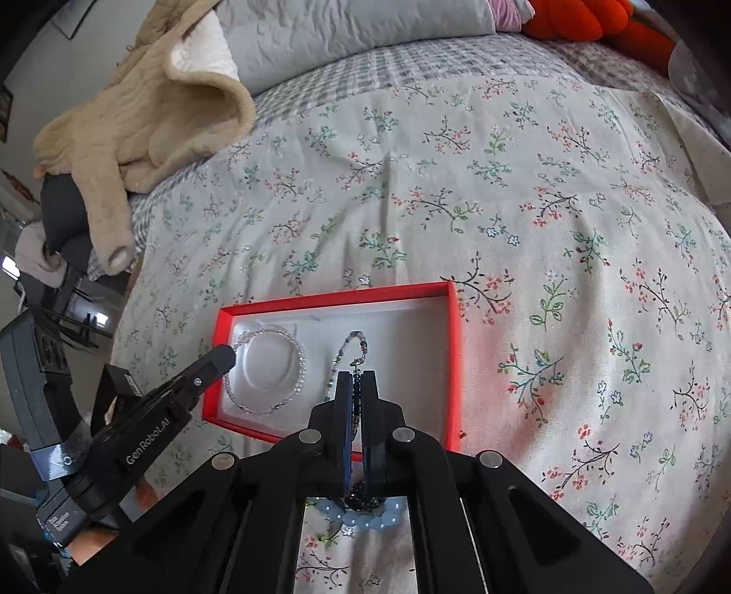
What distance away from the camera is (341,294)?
16.9 centimetres

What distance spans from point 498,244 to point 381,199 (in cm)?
12.6

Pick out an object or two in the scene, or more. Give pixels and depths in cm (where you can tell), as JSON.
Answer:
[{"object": "white molded insert", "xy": [402, 329], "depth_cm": 16.0}, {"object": "clear beaded bracelet", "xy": [299, 360]}, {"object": "open jewelry box", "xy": [452, 357], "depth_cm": 12.5}, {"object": "beige fleece blanket", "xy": [151, 105]}, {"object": "pale blue beaded bracelet", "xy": [365, 518]}]

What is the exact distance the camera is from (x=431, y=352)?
0.146m

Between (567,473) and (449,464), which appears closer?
(449,464)

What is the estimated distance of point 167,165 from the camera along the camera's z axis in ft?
1.683

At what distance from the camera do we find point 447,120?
0.264 metres

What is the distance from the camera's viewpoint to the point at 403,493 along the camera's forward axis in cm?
6.5

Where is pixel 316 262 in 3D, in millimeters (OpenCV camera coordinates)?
(-38, -42, 256)

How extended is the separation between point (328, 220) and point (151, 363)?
313 millimetres

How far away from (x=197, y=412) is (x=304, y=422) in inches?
6.33

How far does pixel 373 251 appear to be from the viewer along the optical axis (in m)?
0.234

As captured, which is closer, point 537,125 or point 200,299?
point 537,125

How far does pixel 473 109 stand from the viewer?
0.248 metres

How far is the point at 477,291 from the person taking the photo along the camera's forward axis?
18.8 centimetres

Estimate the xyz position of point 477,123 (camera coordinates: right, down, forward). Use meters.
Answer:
(0.138, -0.214, 0.251)

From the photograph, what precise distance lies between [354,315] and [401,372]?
0.048 metres

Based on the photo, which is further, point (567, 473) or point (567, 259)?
point (567, 259)
